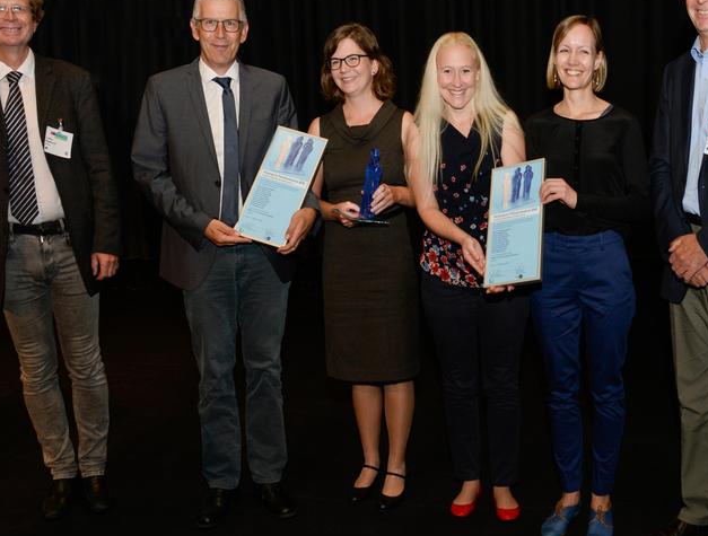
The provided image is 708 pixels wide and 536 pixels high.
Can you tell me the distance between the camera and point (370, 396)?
3.22m

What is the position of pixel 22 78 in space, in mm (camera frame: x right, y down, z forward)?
(-1096, -627, 3033)

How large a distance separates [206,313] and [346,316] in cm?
47

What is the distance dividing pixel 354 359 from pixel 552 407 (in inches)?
27.4

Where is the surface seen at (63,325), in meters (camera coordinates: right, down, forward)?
(-0.99, 0.20, 3.14)

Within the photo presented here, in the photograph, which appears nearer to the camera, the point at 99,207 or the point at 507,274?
the point at 507,274

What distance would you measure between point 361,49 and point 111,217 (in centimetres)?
103

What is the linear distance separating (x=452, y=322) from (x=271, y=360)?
646 millimetres

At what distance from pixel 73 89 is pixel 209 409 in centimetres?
117

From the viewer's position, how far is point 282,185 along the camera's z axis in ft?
9.38

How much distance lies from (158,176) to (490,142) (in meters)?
1.07

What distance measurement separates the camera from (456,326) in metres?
2.89

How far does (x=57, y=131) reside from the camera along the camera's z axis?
303 cm

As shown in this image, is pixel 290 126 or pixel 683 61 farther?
pixel 290 126

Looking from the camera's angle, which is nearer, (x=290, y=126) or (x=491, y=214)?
(x=491, y=214)

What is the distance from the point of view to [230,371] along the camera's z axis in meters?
3.10

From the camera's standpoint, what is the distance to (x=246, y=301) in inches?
120

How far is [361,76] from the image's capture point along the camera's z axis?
9.75 ft

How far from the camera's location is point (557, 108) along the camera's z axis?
2.77m

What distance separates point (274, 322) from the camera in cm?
307

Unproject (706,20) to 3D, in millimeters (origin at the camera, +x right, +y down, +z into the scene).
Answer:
(960, -674, 2450)
